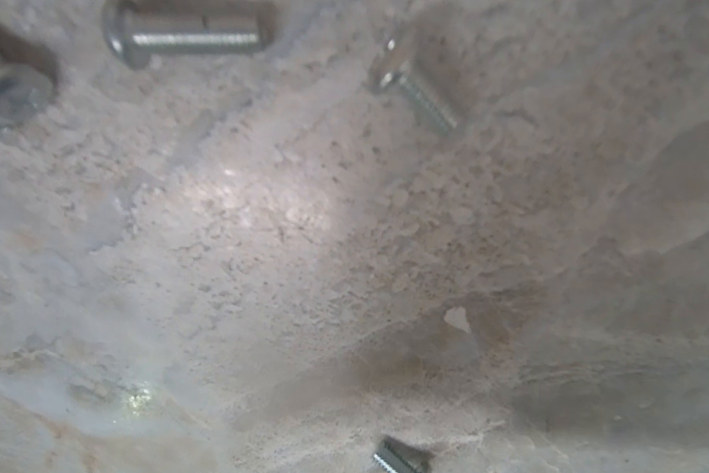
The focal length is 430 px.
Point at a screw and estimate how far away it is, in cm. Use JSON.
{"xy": [139, 33], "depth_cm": 6.9}
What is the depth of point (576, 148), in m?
0.07
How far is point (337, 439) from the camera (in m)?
0.12
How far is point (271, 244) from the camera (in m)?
0.09
